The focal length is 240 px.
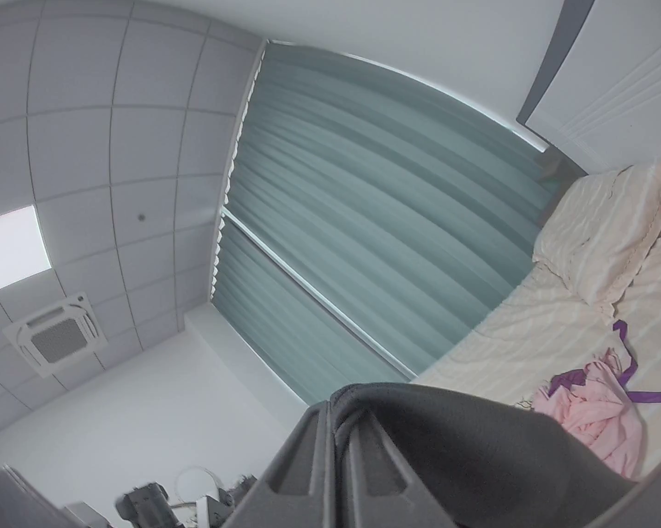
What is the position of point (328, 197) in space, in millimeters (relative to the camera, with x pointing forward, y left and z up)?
(1819, 16, 516)

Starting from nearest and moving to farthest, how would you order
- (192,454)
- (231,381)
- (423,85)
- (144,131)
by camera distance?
(423,85) → (144,131) → (192,454) → (231,381)

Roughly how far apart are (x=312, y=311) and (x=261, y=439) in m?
1.85

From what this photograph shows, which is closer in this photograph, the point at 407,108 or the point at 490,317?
the point at 490,317

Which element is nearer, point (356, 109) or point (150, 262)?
point (356, 109)

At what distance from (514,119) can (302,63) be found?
1.59m

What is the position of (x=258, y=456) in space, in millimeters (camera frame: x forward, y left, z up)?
(2274, 874, -2287)

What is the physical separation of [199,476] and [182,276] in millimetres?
2385

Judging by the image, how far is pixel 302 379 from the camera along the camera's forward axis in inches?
106.43

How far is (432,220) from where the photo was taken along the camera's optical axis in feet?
4.77

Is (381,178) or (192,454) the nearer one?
(381,178)

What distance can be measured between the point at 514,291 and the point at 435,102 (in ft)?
3.81

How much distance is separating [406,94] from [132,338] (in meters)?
3.81

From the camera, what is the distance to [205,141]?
6.383 ft

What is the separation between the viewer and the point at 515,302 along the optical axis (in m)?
0.88

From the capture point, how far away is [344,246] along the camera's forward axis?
1.87 m

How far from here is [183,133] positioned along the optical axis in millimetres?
1720

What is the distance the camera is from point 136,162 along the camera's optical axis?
1529mm

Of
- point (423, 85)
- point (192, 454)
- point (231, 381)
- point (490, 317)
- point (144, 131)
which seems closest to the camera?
point (490, 317)

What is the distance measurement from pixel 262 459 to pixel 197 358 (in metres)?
1.62

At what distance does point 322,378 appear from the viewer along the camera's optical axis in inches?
97.93

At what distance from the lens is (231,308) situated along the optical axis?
3.10m

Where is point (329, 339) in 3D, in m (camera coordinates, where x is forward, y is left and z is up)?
(2.245, 0.011, -0.727)
